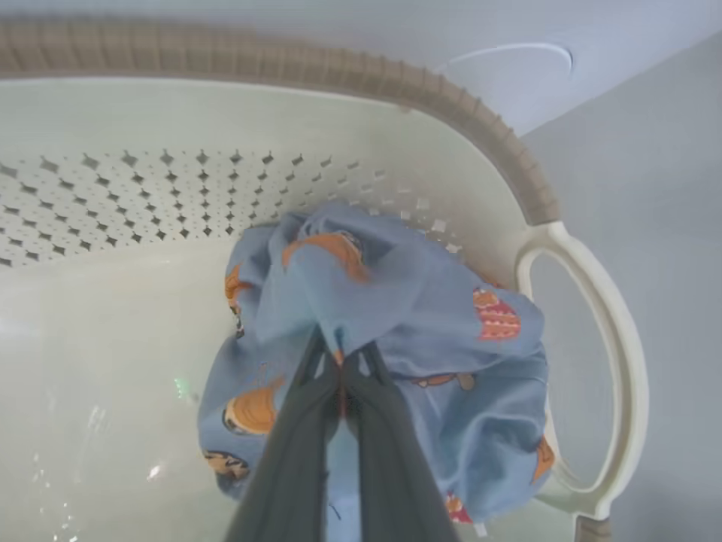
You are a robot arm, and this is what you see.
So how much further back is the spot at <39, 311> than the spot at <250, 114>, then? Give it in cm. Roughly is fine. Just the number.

7

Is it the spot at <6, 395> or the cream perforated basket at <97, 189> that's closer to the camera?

cream perforated basket at <97, 189>

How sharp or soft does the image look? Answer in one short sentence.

The image looks slightly soft and hazy, with fine detail smoothed out.

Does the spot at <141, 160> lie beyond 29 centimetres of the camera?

No.

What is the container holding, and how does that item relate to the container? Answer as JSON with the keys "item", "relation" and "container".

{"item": "blue patterned cloth", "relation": "in", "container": "cream basket"}

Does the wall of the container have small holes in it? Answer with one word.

Yes

